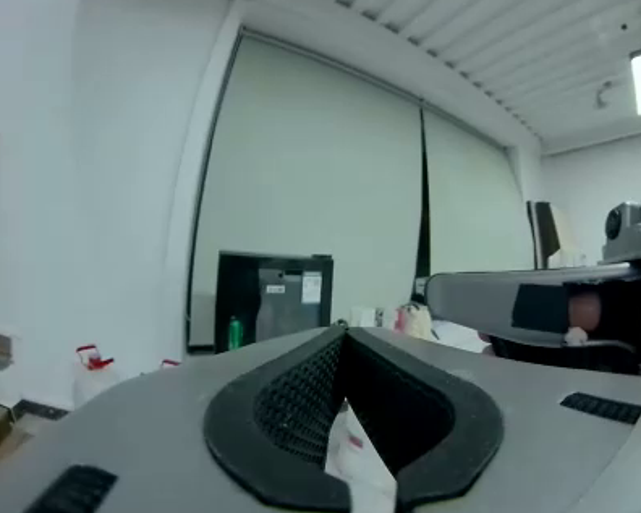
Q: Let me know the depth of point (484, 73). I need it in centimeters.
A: I'd say 177.8 cm.
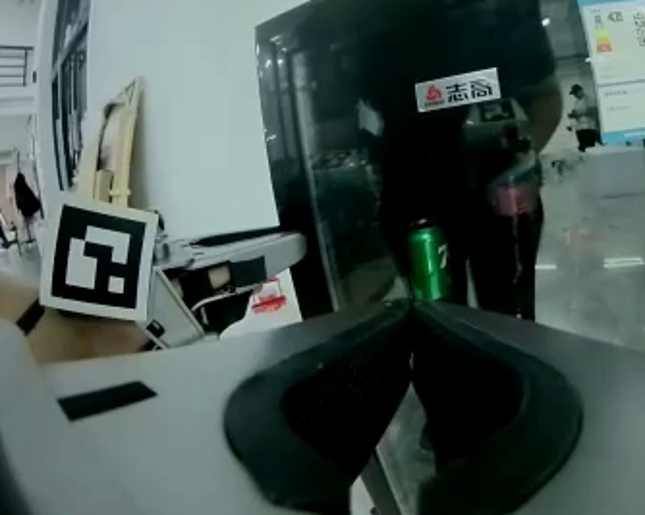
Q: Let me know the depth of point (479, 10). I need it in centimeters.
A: I'd say 12.2 cm.
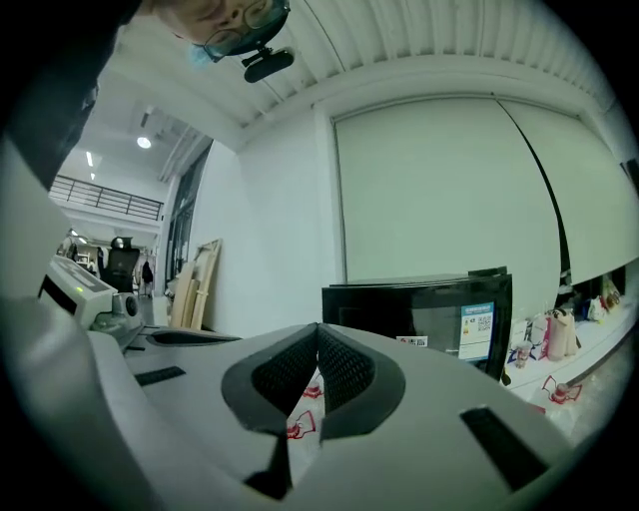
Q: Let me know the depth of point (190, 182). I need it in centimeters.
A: I'd say 385.9 cm.
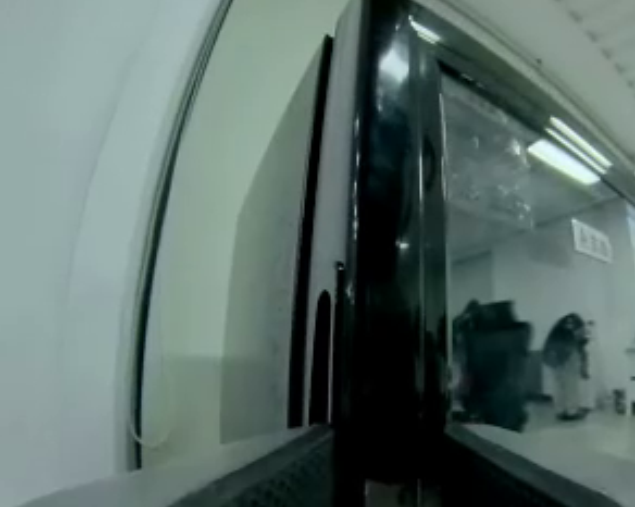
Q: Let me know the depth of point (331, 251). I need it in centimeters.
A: I'd say 10.8 cm.
